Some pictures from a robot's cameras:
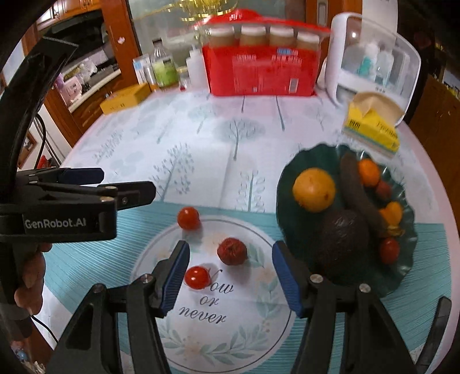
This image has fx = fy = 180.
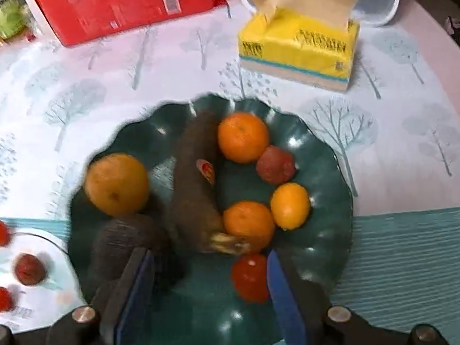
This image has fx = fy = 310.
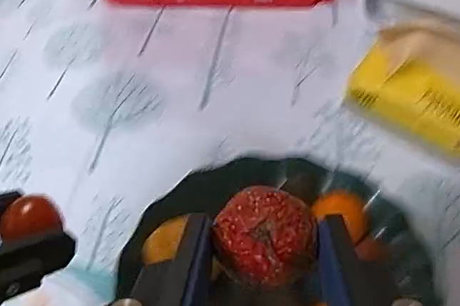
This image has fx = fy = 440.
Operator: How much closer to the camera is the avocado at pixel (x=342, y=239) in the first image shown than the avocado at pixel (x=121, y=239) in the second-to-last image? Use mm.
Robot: 59 millimeters
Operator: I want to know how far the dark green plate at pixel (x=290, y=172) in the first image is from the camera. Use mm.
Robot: 221 millimeters
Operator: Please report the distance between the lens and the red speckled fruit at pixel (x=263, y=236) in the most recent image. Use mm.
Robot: 112 millimeters
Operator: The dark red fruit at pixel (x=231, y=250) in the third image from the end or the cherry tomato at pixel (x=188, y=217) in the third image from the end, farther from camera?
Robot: the cherry tomato
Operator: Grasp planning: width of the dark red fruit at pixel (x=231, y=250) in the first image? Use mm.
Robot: 32 millimeters
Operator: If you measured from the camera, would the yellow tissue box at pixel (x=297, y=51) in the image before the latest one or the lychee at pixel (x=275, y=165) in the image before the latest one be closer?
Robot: the lychee
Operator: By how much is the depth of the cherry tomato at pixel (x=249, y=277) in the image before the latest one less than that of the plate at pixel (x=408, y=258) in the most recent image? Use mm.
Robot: 112 millimeters
